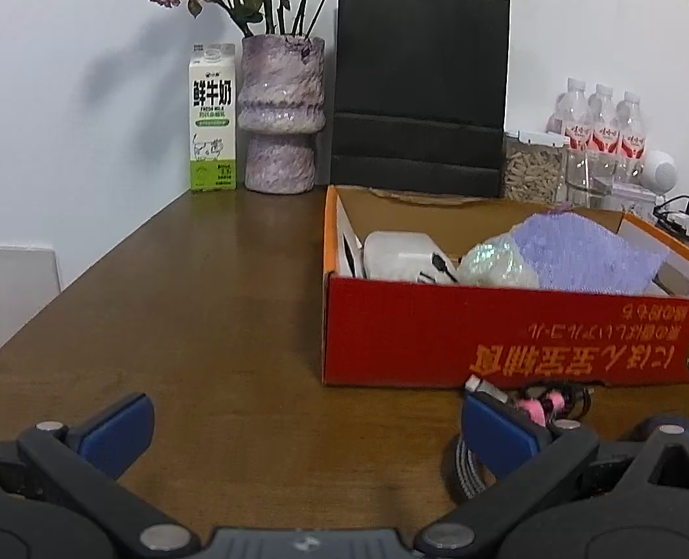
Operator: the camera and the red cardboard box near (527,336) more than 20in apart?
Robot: no
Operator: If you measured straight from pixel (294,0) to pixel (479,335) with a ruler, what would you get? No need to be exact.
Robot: 62cm
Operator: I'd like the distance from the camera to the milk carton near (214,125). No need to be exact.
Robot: 70cm
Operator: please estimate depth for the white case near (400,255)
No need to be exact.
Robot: 38cm
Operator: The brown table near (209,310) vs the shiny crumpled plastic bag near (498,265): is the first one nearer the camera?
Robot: no
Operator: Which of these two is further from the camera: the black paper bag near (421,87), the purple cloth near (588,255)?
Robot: the black paper bag
